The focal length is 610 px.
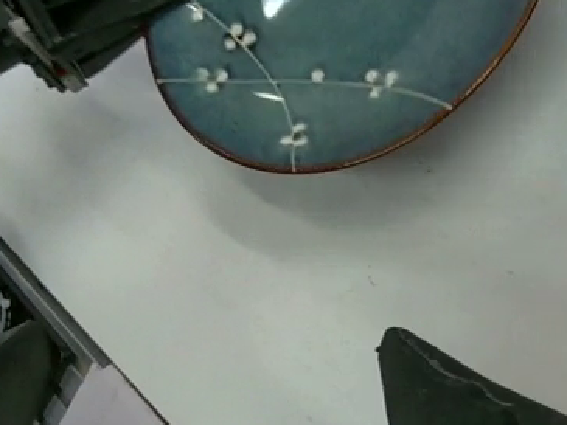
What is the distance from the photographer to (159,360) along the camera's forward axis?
412 millimetres

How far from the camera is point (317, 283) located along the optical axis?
36.2 cm

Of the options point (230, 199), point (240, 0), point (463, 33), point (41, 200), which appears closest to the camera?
point (463, 33)

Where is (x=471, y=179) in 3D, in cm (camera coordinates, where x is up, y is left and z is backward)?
(1.7, -9.8, -33.0)

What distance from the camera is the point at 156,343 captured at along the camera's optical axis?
1.370 ft

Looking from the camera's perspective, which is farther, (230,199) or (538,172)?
(230,199)

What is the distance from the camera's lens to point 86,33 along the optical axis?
0.33 meters

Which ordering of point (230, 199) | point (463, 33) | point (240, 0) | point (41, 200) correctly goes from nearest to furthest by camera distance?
point (463, 33) < point (240, 0) < point (230, 199) < point (41, 200)

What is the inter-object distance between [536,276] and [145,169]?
291 millimetres

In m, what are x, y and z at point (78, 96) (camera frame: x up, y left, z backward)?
(0.102, 0.182, -0.539)

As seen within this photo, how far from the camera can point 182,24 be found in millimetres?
363

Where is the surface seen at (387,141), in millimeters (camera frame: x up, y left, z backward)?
(33, -49, -300)

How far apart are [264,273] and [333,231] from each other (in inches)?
2.07

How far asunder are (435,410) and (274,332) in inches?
10.35

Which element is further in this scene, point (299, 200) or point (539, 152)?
point (299, 200)

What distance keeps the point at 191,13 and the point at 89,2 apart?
5.9 centimetres

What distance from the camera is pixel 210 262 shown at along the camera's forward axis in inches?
16.16

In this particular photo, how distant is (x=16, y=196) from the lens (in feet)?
1.82

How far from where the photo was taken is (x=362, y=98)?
0.33 m

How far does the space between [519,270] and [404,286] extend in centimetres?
5.9

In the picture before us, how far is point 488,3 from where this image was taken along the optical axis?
297 millimetres

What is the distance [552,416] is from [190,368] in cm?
32.9

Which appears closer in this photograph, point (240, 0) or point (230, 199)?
point (240, 0)
